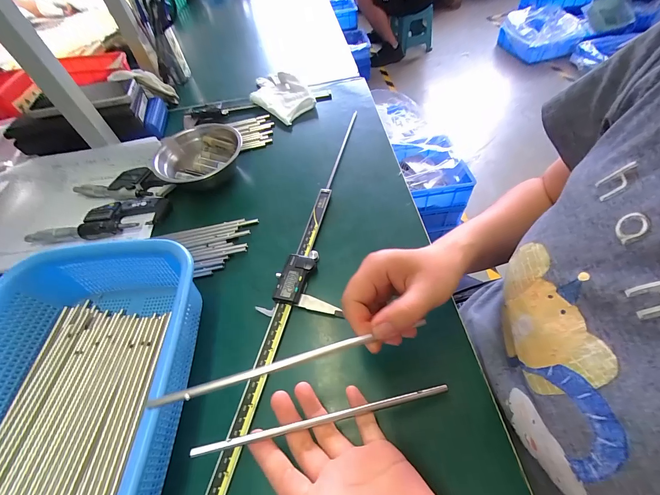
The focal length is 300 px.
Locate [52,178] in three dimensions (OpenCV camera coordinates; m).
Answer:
(-0.433, -0.108, 0.470)

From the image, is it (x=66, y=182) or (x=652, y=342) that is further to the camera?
(x=66, y=182)

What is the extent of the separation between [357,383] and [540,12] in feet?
8.003

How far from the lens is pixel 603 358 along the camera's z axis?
156 millimetres

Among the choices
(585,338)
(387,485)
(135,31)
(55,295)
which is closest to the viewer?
(585,338)

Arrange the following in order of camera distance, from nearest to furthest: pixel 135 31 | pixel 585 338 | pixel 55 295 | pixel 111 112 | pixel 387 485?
pixel 585 338
pixel 387 485
pixel 55 295
pixel 111 112
pixel 135 31

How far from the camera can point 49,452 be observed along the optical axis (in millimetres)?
248

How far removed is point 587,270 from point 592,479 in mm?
107

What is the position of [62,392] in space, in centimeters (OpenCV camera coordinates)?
(-24.5, 13.3, 27.7)

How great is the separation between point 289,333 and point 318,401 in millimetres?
85

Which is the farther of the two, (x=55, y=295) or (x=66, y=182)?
(x=66, y=182)

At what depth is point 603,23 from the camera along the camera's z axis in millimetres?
1685

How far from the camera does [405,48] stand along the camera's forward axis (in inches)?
82.31

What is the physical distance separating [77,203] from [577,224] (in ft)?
1.972

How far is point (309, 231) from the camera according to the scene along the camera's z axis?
37.8cm

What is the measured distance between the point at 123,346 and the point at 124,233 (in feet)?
0.593

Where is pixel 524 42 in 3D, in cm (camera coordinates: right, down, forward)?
(113.0, -119.2, 175.4)

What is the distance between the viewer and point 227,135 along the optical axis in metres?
0.460

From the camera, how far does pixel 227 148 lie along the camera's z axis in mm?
457

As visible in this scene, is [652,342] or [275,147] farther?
[275,147]

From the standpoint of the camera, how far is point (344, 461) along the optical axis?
8.15 inches

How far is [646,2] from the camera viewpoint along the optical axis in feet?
5.700

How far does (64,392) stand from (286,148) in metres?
0.408
